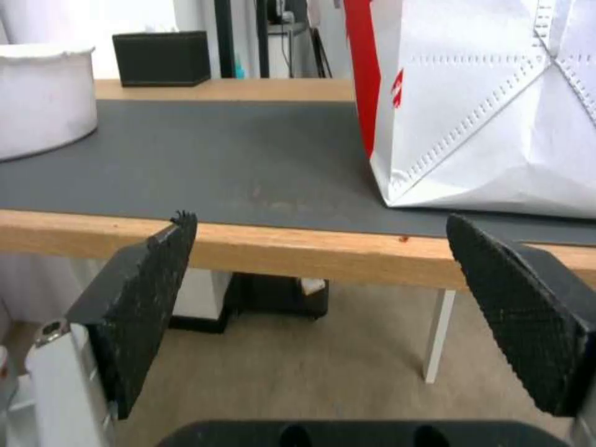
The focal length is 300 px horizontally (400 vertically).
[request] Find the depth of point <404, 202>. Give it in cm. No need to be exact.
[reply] 28 centimetres
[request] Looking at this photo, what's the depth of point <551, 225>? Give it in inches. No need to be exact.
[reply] 10 inches
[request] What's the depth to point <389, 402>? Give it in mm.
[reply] 1072 millimetres
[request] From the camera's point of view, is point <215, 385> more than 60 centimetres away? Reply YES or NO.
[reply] YES
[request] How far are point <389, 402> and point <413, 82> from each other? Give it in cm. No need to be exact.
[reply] 102 centimetres
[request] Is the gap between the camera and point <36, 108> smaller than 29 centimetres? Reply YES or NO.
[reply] NO
